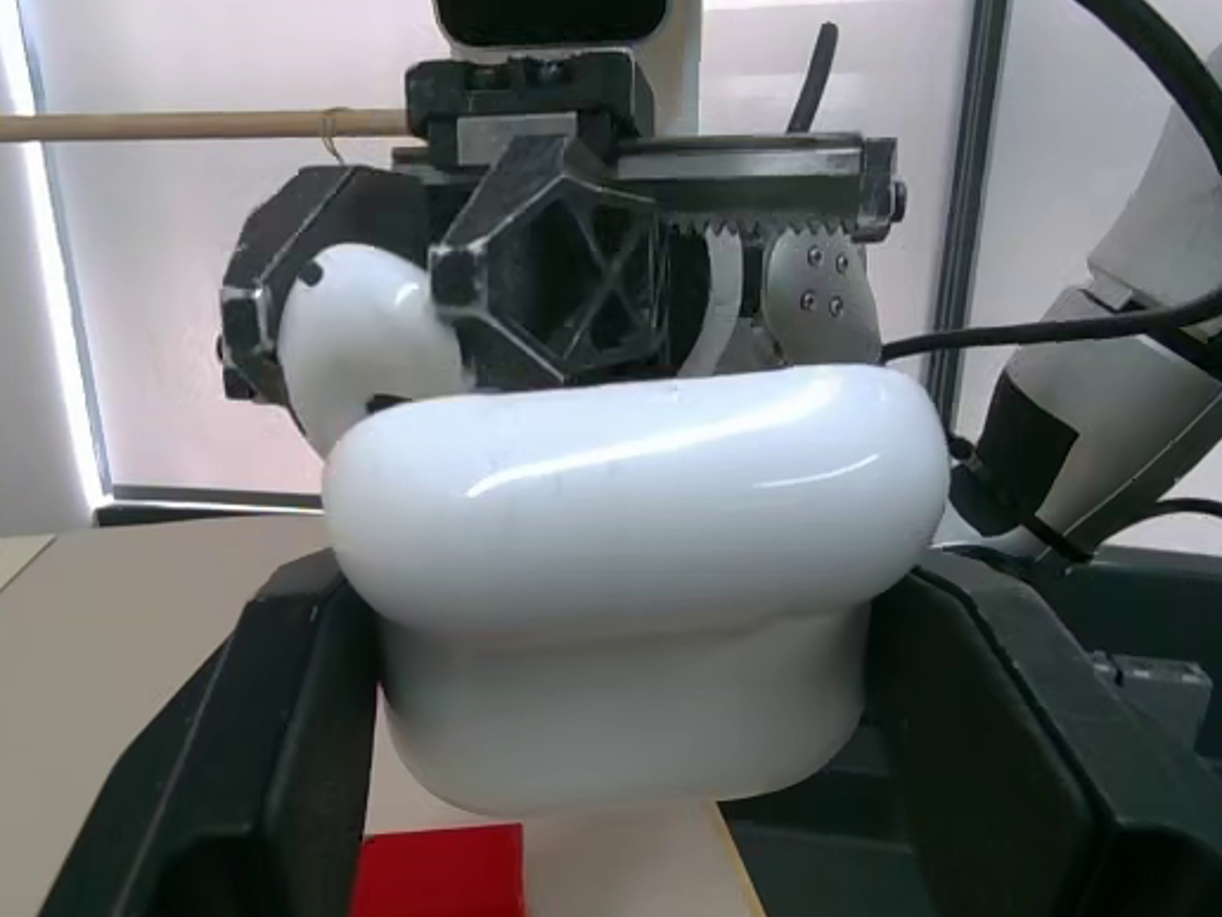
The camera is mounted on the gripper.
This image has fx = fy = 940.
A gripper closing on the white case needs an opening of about 45 mm.
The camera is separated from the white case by 76 mm.
